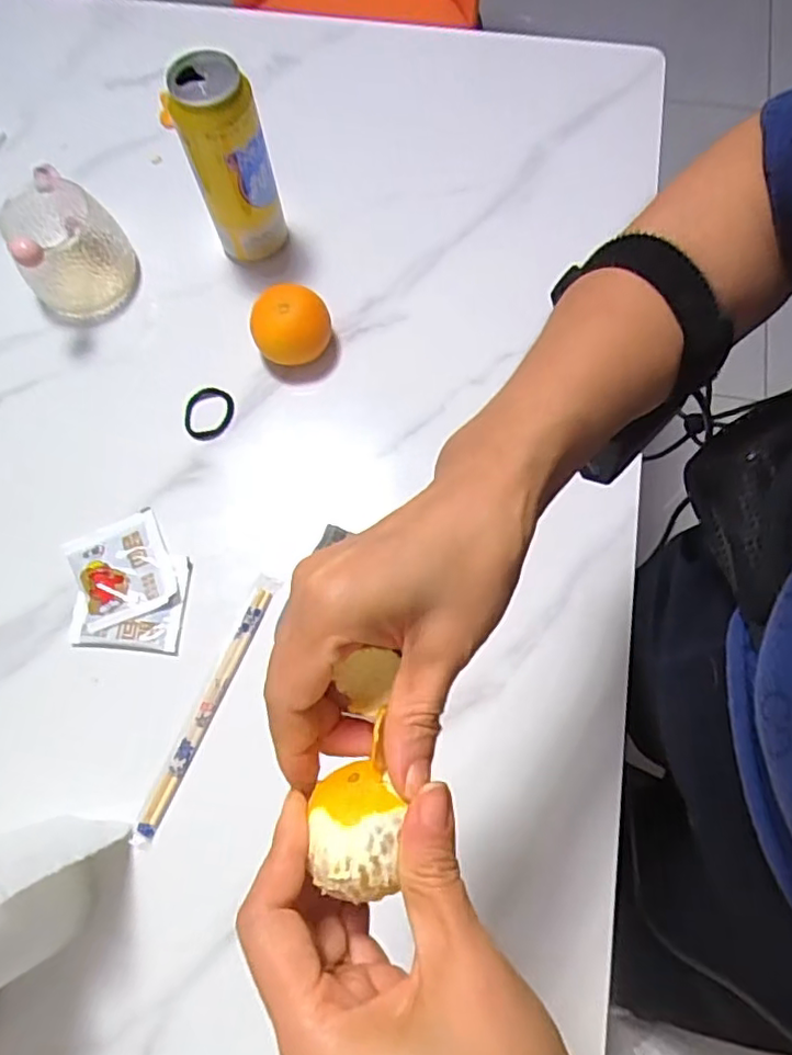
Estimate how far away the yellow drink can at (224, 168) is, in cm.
56.6
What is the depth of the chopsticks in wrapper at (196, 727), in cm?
51.0
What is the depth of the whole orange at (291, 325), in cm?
57.8
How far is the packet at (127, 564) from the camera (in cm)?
54.2
